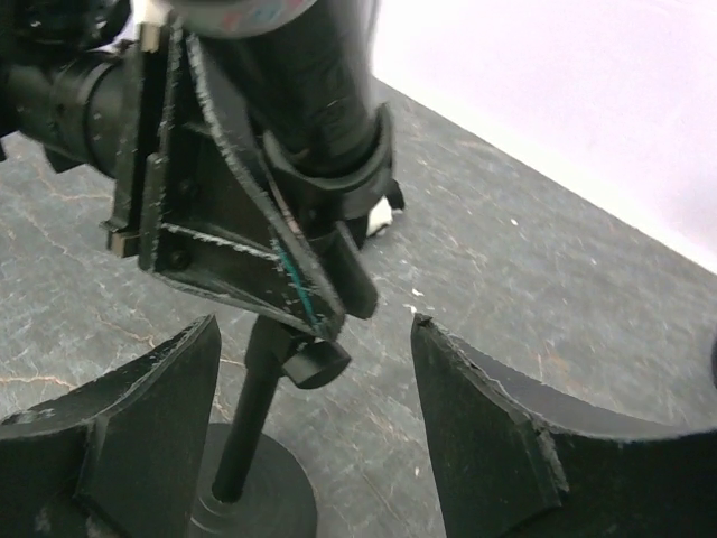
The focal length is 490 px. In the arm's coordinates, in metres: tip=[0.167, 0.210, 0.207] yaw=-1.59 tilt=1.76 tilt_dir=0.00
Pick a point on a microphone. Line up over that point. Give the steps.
Microphone: at (318, 79)
Going straight down, the gripper lands: below the image
Error right in the image: about -0.006 m
Error up in the image: about 0.014 m
Image right, in the arm's axes = (cos(yaw), sin(yaw)) = (cos(-1.59), sin(-1.59)) = (-0.019, -1.000)
Image up, in the arm's axes = (-sin(yaw), cos(yaw)) = (1.000, -0.019)
Move = error right * image right + error up * image up = -0.006 * (-0.019, -1.000) + 0.014 * (1.000, -0.019) = (0.014, 0.006) m
Target = tip + move = (0.167, 0.210) + (0.014, 0.006) = (0.181, 0.216) m
Length of the move = sqrt(0.014^2 + 0.006^2) = 0.015 m
Already lined up (within 0.02 m)? 0.015 < 0.02, so yes
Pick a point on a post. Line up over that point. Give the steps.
Post: at (252, 416)
Going straight down, the gripper lands: below the image
Error right in the image: about -0.020 m
Error up in the image: about 0.031 m
Image right, in the arm's axes = (cos(yaw), sin(yaw)) = (cos(-1.59), sin(-1.59)) = (-0.019, -1.000)
Image up, in the arm's axes = (-sin(yaw), cos(yaw)) = (1.000, -0.019)
Move = error right * image right + error up * image up = -0.020 * (-0.019, -1.000) + 0.031 * (1.000, -0.019) = (0.031, 0.019) m
Target = tip + move = (0.167, 0.210) + (0.031, 0.019) = (0.198, 0.229) m
Length of the move = sqrt(0.031^2 + 0.019^2) = 0.036 m
Already lined up (within 0.02 m)? 0.036 >= 0.02, so no
